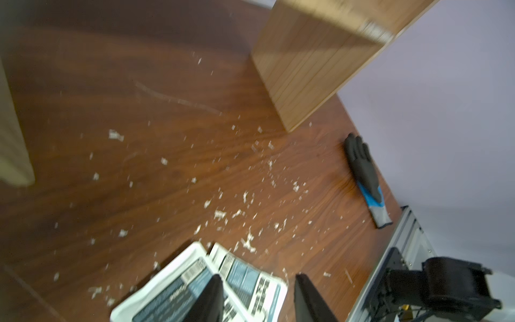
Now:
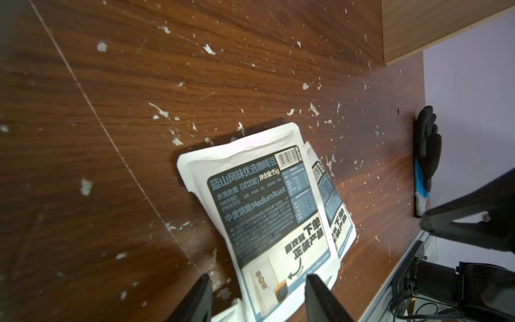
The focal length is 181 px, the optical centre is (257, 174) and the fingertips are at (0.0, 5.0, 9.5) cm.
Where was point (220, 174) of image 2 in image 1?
[140, 310]
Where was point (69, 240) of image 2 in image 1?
out of view
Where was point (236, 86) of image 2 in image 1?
[148, 241]
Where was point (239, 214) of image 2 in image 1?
out of view
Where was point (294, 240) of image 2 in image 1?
out of view
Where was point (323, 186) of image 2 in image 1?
[235, 271]
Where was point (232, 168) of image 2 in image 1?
[148, 302]
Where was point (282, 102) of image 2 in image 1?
[188, 227]
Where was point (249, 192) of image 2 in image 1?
[162, 313]
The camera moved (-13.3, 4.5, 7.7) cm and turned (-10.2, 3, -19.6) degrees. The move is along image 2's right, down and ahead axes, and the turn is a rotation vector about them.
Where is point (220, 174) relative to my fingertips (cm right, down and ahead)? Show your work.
Match in image 1: (140, 310)
Lens distortion: small
Corrected for the turn = (140, 310) rotated by (10.2, -3, 19.6) degrees = (105, 226)
Shift in x = 105 − 220 = -115 px
Pixels from centre = 105 − 257 = -152 px
Depth = (focal length × move right − pixels from centre × move ahead) / shift = (181 × (-13.3) − (-152) × 7.7) / (-115) = (-2407.3 − (-1170.4)) / (-115) = -1236.9 / (-115) = 10.8 cm
Right of the camera = (x − centre x) × depth / focal length = (220 − 257) × 10.8 / 181 = -2.2 cm
Down from the camera = (y − centre y) × depth / focal length = (174 − 174) × 10.8 / 181 = 0.0 cm
Offset = (right, down, depth) − fingertips = (-2.2, 0.0, 10.8) − (0.0, 5.0, 9.5) = (-2.2, -5.0, 1.3) cm
If I closed now, would that point be between the fingertips? no
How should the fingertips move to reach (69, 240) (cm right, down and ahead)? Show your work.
Match in image 1: out of view, so can't triangulate
Depth by eye ≈ 7.6 cm
Right of the camera ≈ -8.0 cm
Down from the camera ≈ 2.6 cm
Offset = (right, down, depth) − fingertips = (-8.0, 2.6, 7.6) − (0.0, 5.0, 9.5) = (-8.0, -2.4, -1.9) cm
If I closed now, would that point be between the fingertips? no
